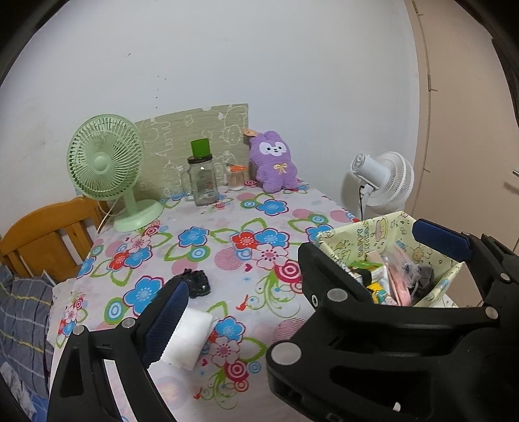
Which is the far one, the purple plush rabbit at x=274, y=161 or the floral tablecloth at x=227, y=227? purple plush rabbit
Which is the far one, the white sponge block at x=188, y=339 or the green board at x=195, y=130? green board
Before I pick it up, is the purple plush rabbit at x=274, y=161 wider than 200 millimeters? no
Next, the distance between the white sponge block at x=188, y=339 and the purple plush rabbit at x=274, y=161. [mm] 530
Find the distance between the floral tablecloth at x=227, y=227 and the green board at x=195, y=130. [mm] 363
